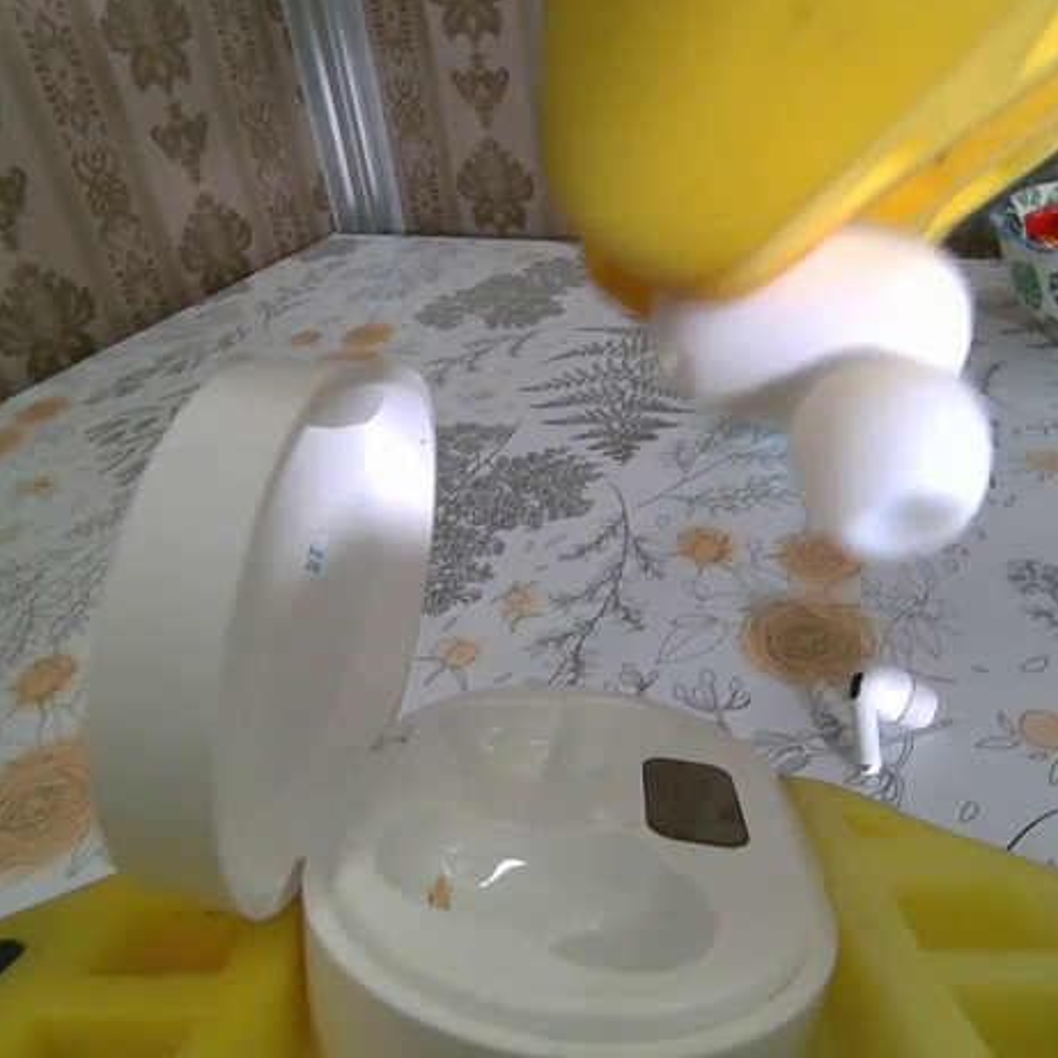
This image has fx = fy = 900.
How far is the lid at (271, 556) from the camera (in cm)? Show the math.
Physical size: about 3.5 cm
Endpoints: (203, 900), (310, 362)
Size in pixels = sqrt((310 - 203)^2 + (900 - 362)^2) = 549 px
Distance from the camera = focal length * physical size / size in pixels = 900 * 3.5 / 549 = 5.7 cm
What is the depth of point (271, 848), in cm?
6.1
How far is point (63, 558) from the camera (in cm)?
34.5
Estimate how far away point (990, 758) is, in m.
0.220
